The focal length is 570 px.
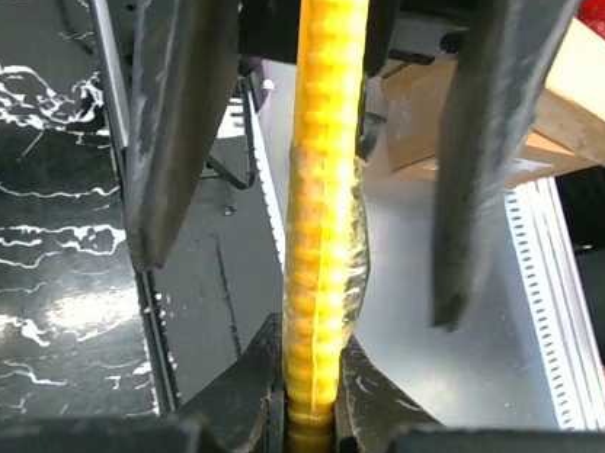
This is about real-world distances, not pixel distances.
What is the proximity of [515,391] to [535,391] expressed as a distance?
1.59 inches

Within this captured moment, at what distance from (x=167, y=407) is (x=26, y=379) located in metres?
0.104

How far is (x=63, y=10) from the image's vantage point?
0.468m

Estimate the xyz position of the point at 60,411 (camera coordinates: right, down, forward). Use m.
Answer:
(-0.171, 0.131, 0.397)

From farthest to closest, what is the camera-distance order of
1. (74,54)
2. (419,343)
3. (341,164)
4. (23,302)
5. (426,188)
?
(426,188), (419,343), (74,54), (23,302), (341,164)

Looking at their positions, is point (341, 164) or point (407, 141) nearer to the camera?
point (341, 164)

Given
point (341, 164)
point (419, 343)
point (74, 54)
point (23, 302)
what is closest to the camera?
point (341, 164)

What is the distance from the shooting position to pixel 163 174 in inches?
3.76

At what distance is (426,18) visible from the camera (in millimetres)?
149

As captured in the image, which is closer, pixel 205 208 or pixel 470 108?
pixel 470 108

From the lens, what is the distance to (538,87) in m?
0.093

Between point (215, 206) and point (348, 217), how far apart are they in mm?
419

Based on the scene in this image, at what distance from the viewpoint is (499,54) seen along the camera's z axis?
9.2 cm

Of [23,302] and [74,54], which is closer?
[23,302]

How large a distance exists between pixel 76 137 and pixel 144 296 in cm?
13.5

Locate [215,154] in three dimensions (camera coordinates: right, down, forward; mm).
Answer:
(-76, -63, 510)

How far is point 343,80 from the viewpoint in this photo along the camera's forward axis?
0.269ft

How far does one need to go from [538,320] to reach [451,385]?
0.602 ft

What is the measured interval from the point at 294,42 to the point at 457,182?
75 mm

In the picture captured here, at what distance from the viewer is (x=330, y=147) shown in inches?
3.26

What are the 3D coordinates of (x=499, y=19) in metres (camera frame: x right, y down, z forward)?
(0.032, -0.034, 0.093)

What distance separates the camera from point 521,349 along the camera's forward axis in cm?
67.5

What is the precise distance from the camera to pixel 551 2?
0.092 metres
